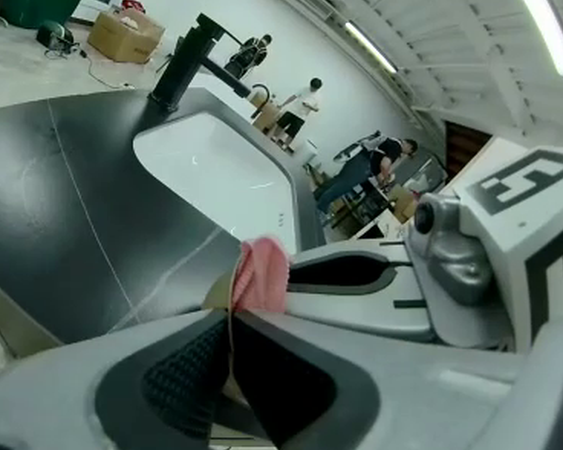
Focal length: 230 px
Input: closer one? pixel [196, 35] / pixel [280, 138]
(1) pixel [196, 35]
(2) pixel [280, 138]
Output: 1
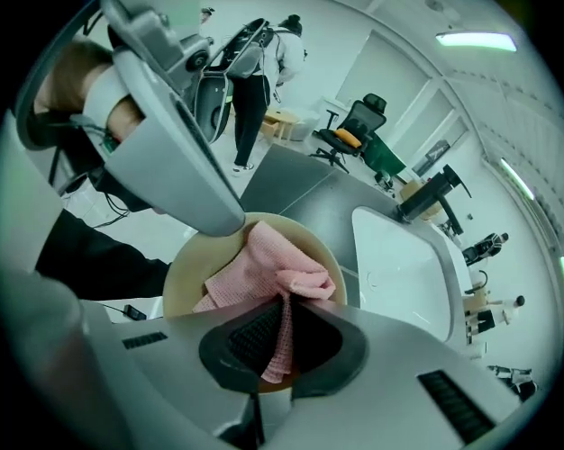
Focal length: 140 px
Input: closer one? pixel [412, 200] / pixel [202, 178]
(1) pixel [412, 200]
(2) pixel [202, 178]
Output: 2
